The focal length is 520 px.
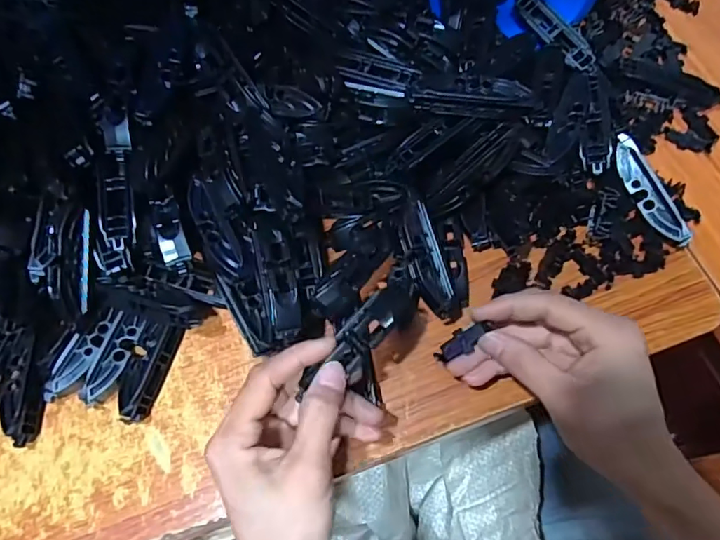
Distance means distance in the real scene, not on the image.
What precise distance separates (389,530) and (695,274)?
338 mm

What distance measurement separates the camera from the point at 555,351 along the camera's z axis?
0.938ft

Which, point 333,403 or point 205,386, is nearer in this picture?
point 333,403

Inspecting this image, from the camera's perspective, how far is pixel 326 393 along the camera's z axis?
0.818ft

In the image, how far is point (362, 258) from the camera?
314 mm

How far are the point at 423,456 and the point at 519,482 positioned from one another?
0.121 m

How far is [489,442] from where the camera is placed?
0.462 m

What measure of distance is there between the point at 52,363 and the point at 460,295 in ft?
0.836

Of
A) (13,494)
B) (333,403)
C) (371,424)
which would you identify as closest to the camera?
(333,403)

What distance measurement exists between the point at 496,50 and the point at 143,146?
0.780 feet

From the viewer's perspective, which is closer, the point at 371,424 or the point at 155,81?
the point at 371,424

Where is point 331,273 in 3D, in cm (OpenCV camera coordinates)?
(-1.7, 0.2, 31.5)

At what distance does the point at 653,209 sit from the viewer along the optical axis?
1.092 ft

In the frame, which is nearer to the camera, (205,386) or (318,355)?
(318,355)

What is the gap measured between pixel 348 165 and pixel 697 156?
0.251m

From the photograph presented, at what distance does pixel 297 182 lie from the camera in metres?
0.296

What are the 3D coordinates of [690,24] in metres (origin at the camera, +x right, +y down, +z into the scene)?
(0.271, -0.201, 0.421)

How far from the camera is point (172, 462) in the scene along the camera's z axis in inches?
12.01

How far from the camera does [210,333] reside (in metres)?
0.337

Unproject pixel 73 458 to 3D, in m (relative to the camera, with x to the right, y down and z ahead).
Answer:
(-0.171, 0.113, 0.310)

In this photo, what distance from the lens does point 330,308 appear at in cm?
30.1

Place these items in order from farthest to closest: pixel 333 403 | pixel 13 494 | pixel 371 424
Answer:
pixel 13 494 → pixel 371 424 → pixel 333 403

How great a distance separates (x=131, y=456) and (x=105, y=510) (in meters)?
0.031
